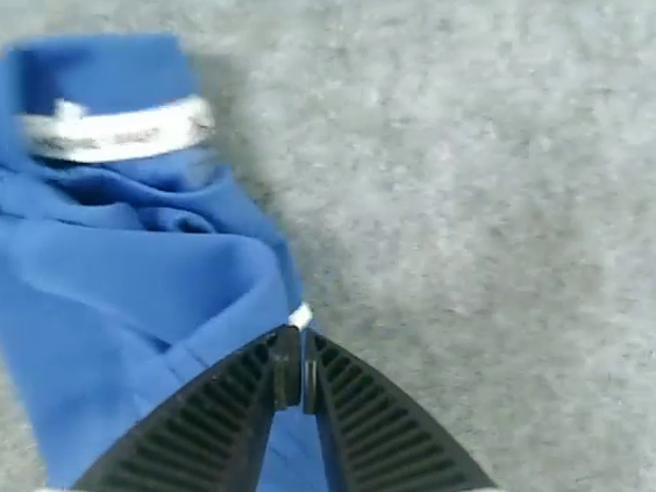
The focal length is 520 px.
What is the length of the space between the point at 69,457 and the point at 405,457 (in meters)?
0.112

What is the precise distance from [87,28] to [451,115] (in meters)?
0.111

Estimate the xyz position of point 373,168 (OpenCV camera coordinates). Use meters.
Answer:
(0.015, -0.025, 0.170)

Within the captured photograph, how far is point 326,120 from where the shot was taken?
0.541 ft

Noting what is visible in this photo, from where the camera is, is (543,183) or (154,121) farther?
(543,183)

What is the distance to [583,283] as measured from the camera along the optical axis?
0.622 ft

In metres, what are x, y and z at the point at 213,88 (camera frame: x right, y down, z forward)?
(-0.034, -0.047, 0.158)

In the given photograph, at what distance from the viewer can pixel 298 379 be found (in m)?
0.124

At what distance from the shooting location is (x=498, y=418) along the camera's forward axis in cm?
19.2

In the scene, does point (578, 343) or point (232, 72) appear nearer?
point (232, 72)

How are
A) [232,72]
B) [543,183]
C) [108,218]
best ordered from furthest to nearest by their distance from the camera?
[543,183]
[232,72]
[108,218]

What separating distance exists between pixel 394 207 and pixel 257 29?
0.225 feet

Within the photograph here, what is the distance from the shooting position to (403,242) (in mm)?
175

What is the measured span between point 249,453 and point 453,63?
132mm

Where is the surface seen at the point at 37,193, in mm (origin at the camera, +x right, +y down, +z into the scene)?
(-70, -13, 128)

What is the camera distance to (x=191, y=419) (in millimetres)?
97

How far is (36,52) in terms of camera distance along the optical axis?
0.130 m

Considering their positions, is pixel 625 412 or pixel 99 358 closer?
pixel 99 358

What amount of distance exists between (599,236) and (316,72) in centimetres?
11.5

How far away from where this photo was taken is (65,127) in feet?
0.438

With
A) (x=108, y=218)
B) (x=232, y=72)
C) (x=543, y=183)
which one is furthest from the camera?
(x=543, y=183)

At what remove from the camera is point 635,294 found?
0.194 meters
